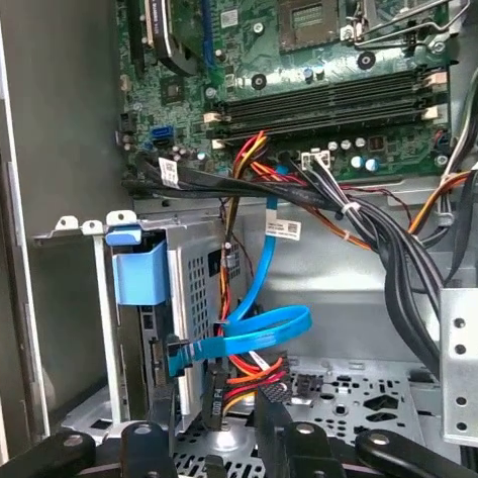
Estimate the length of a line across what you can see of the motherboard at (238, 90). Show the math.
Real span ≈ 24.2 cm
Edge pixels: (121, 90), (448, 90)
Span in the image = 448 - 121 = 327 px
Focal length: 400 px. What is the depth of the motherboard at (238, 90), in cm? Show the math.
Depth = focal length * real span / span in the image = 400 * 24.2 / 327 = 29.6 cm
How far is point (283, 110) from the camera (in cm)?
29.0
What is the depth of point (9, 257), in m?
0.213
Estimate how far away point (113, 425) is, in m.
0.220
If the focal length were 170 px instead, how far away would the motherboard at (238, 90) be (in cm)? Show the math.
Depth = focal length * real span / span in the image = 170 * 24.2 / 327 = 12.6 cm
